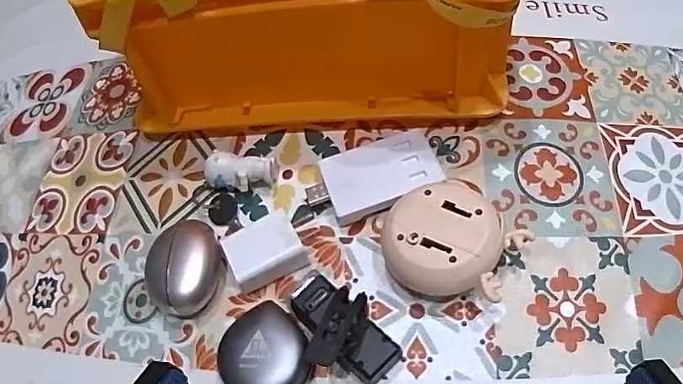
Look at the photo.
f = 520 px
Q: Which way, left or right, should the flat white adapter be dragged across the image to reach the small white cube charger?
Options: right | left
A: left
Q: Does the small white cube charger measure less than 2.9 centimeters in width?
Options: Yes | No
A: No
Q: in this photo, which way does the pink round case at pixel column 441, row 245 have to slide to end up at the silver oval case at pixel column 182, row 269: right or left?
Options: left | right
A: left
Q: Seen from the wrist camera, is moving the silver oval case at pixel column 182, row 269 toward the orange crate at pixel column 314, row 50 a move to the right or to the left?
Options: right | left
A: right
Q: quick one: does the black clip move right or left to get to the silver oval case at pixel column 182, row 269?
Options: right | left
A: left
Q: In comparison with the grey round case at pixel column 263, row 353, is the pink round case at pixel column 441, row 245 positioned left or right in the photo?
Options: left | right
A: right
